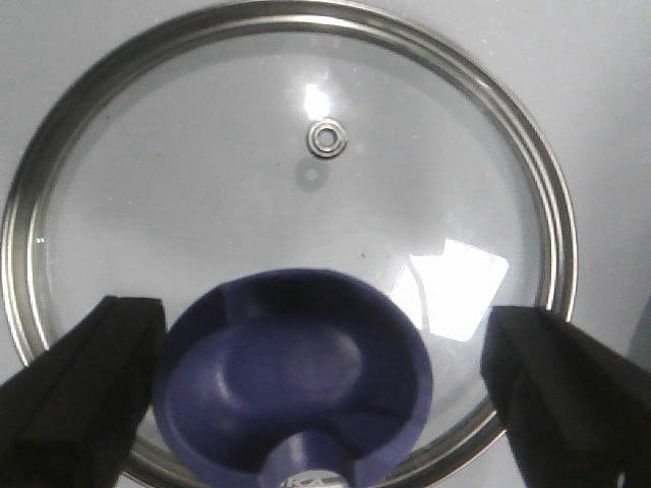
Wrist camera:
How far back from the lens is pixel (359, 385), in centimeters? 11.6 cm.
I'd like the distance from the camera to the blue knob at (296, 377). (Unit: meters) 0.115 m.
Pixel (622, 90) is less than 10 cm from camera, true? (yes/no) No.
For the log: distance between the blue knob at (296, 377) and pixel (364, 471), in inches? 1.0 in.
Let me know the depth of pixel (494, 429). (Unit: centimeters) 17.3 cm.
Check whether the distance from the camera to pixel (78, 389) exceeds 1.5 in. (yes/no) Yes.
